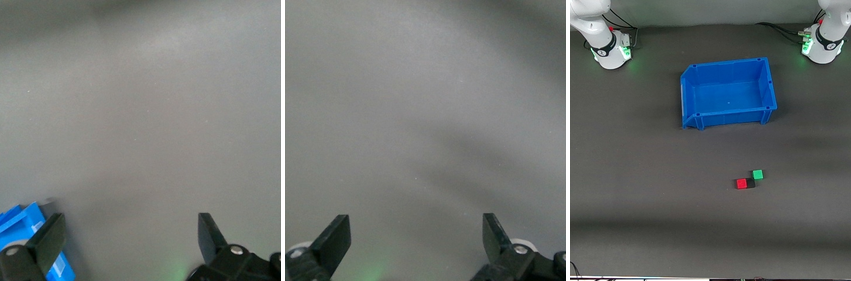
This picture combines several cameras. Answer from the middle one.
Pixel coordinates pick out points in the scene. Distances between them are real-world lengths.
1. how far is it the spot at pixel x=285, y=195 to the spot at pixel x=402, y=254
approximately 15.0 in
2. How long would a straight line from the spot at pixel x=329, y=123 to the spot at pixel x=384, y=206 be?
approximately 10.3 in
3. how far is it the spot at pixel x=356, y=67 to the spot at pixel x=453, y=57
approximately 9.0 in
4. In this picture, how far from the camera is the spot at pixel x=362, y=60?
approximately 21.0 in
